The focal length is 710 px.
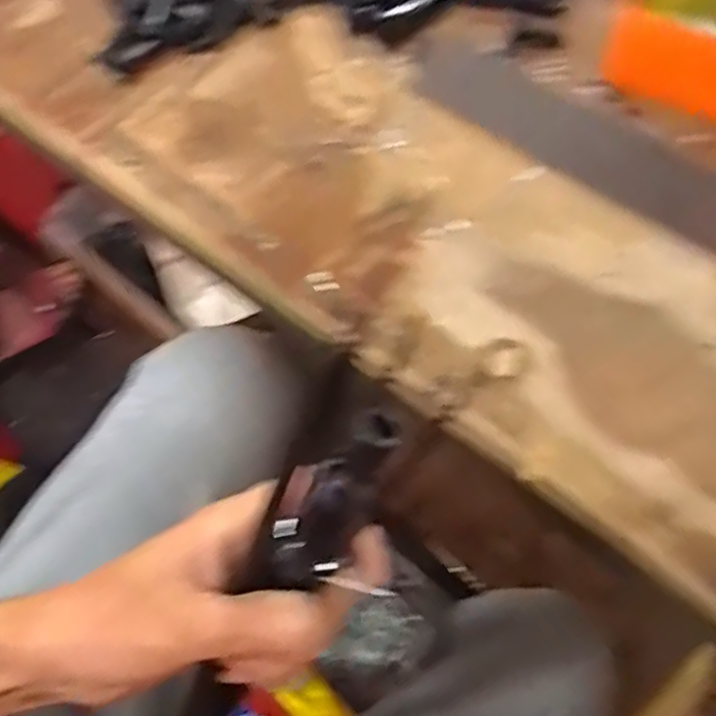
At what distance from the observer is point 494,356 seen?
37.1 centimetres

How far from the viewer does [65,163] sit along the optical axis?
445 millimetres

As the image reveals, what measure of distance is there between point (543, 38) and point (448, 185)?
12.7cm

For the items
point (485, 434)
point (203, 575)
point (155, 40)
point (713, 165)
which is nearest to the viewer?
point (203, 575)

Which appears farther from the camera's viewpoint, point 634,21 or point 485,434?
point 634,21

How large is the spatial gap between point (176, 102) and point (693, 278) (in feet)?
1.06

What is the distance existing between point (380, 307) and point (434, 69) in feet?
0.55

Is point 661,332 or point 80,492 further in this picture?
point 80,492

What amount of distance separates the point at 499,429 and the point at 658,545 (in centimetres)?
9.2

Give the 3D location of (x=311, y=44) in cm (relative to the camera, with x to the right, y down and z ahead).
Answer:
(-3.0, -19.9, 46.8)

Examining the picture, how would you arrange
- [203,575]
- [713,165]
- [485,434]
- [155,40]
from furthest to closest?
[155,40] > [713,165] > [485,434] > [203,575]

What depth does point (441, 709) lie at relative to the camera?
0.48 m

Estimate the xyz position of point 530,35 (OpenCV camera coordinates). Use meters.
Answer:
(0.108, -0.201, 0.457)

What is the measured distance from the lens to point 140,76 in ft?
1.51

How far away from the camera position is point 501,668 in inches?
19.51

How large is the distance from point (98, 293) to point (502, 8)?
2.451 ft

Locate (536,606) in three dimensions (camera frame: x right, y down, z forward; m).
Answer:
(0.141, 0.196, 0.549)

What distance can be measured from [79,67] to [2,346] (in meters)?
0.63

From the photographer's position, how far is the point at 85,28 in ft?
1.57

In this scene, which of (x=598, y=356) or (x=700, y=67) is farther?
(x=700, y=67)

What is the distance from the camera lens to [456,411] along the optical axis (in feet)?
1.19

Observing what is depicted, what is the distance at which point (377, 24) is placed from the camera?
0.46 meters

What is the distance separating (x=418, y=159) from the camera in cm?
42.7
